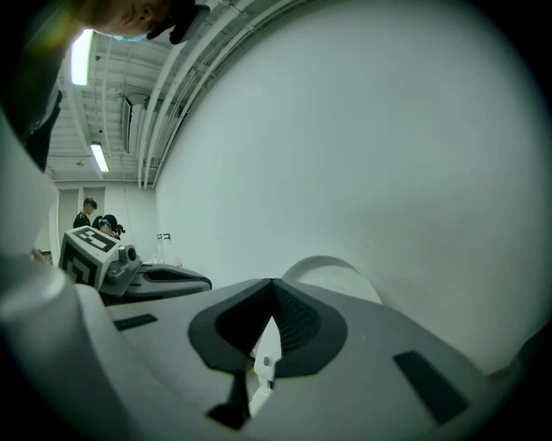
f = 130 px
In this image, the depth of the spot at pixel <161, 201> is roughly 2094 mm.
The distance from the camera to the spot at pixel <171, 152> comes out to 1672 mm.
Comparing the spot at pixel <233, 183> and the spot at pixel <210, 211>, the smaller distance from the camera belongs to the spot at pixel <233, 183>.
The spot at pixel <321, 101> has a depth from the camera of 376 mm.
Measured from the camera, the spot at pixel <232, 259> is 724 mm away.
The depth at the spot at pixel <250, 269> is 631 mm.
